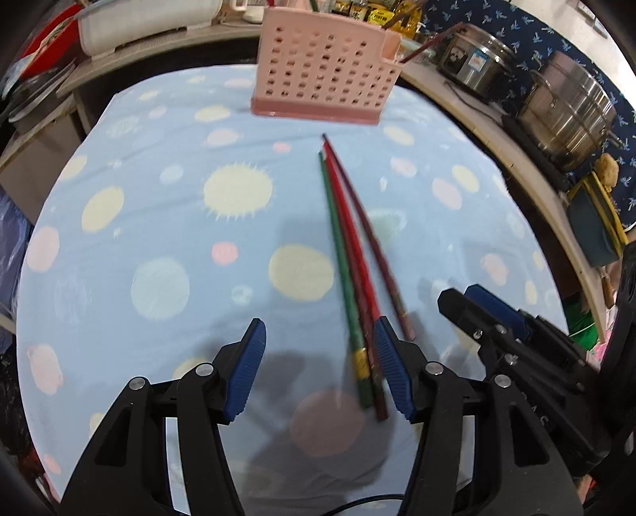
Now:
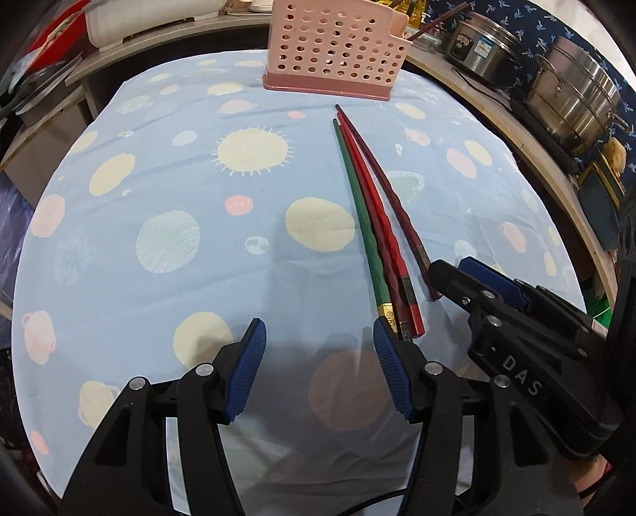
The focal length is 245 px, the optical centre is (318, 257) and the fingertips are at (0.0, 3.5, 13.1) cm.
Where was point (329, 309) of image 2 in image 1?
[308, 354]
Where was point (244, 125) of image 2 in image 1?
[230, 160]
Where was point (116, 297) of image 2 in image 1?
[116, 339]
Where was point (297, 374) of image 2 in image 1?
[280, 409]
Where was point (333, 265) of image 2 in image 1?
[312, 314]
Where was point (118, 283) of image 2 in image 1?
[116, 327]
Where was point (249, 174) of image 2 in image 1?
[234, 218]
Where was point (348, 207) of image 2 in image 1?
[328, 254]
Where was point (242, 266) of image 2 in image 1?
[229, 316]
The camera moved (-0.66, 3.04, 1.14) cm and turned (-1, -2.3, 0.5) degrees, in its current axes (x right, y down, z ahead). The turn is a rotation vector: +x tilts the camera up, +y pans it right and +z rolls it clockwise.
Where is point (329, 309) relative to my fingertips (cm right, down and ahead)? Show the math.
In image 1: (308, 354)
Lens distortion: too large to triangulate
Depth by eye ≈ 13.8 cm
Right of the camera = (x - centre x) · depth / focal length = (329 - 318) · 13.8 / 245 = 0.6 cm
Down from the camera = (y - centre y) · depth / focal length = (309 - 257) · 13.8 / 245 = 2.9 cm
Offset = (right, down, depth) - fingertips = (0.6, 2.9, 13.8) - (0.0, 3.5, 13.1) = (0.6, -0.6, 0.7) cm
Between the fingers? maybe
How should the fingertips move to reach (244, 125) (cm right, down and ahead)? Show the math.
In image 1: (230, 160)
Lens distortion: too large to triangulate
Depth by eye ≈ 20.6 cm
Right of the camera ≈ -7.2 cm
Down from the camera ≈ -12.9 cm
Offset = (right, down, depth) - fingertips = (-7.2, -12.9, 20.6) - (0.0, 3.5, 13.1) = (-7.2, -16.4, 7.5) cm
Between the fingers? no
